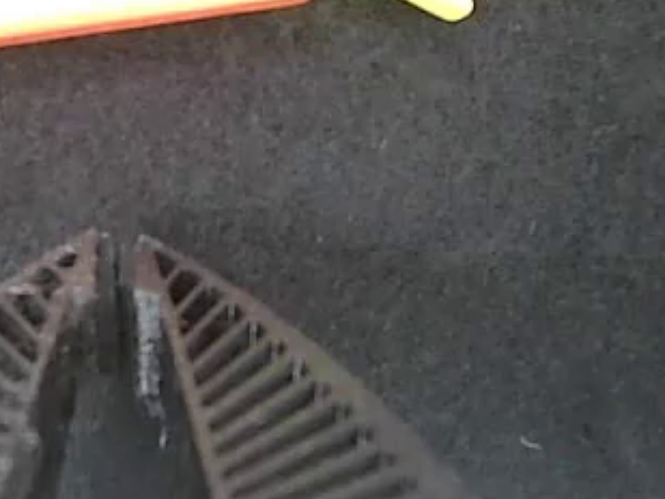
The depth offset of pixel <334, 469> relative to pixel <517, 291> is -2 inches.
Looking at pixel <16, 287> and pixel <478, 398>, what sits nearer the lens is pixel <16, 287>.
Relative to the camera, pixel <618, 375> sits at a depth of 6 inches.
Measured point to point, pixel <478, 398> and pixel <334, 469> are 2 inches apart.
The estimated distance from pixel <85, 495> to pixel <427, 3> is 3 inches.
